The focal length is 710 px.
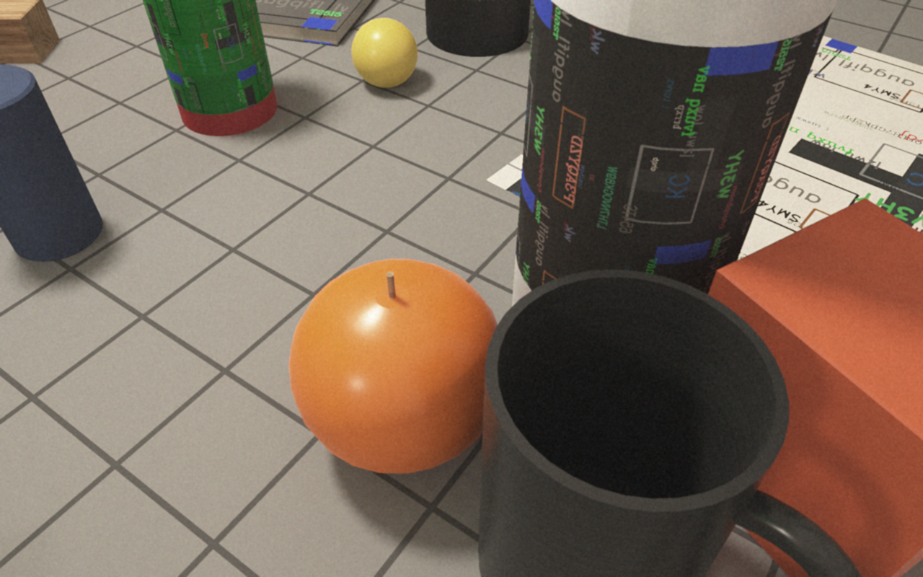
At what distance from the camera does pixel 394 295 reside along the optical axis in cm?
23.3

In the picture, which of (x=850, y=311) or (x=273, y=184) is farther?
(x=273, y=184)

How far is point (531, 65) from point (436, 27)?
0.292 m

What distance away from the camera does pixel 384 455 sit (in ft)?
0.764

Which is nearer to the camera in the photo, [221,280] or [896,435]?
[896,435]

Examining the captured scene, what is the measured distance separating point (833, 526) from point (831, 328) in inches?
2.48

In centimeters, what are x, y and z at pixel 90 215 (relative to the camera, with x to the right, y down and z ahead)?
(-18.7, -3.7, 35.6)

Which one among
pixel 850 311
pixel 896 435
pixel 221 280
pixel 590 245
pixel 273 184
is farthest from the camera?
pixel 273 184

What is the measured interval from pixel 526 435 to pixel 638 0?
14.0 centimetres

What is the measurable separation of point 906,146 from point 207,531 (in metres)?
0.430

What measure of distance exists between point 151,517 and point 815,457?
0.742ft

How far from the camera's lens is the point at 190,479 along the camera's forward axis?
10.56 inches

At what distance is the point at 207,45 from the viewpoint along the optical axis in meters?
0.389

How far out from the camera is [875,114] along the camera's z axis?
0.446 m

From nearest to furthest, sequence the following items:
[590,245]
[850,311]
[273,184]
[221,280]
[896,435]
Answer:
[896,435], [850,311], [590,245], [221,280], [273,184]

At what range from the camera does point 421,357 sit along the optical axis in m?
0.224

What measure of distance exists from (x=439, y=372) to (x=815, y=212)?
10.16 inches

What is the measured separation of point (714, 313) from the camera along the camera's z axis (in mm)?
188

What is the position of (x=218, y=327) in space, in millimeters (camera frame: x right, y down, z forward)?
(-111, 18, 322)

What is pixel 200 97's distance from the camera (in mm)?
411

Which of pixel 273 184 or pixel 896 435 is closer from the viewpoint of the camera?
pixel 896 435

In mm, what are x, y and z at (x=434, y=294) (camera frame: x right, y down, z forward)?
(-9, 2, 238)

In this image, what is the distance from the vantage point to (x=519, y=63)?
1.614ft
